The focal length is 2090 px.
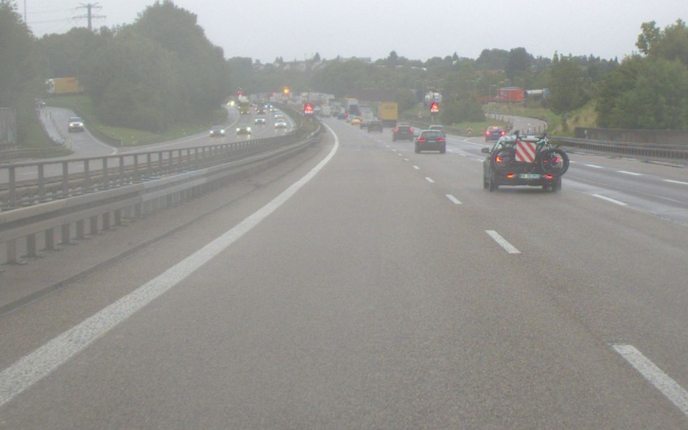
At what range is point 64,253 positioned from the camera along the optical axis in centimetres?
2555

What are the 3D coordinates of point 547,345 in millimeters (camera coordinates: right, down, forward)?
(1514, 968, 15538)

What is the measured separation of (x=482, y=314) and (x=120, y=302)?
3.55m

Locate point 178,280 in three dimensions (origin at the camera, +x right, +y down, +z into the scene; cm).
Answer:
(-179, 70, 2267)

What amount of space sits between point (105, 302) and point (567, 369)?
6705 millimetres

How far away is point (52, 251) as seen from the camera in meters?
24.3

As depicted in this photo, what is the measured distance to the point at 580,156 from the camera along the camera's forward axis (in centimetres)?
5077

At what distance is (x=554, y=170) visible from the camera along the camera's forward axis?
50919 mm

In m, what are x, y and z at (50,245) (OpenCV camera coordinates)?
(-3.40, 0.34, 24.33)

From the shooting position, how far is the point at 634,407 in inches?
469

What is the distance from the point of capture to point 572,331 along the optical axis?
16749 mm

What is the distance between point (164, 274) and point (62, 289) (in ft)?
11.5

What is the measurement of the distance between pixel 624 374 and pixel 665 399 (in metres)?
1.42

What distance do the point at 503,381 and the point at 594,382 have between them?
585mm

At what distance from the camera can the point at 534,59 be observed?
50.2 metres

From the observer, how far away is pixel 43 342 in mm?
15755

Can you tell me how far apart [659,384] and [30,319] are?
644cm

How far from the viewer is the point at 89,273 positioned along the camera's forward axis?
74.8ft
